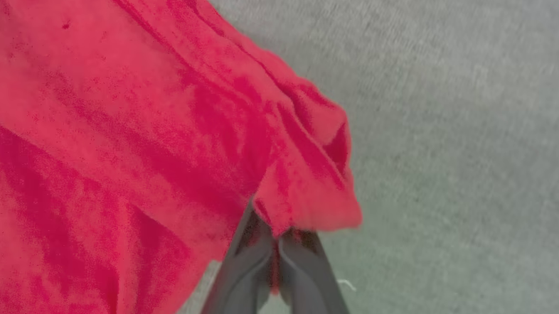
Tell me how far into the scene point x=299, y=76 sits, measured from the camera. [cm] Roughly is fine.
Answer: 16 centimeters or so.
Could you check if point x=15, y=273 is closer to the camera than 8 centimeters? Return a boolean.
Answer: false
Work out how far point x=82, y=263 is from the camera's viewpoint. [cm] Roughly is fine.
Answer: Maybe 15 centimeters.
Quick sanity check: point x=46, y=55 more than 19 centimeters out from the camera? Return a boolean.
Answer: false
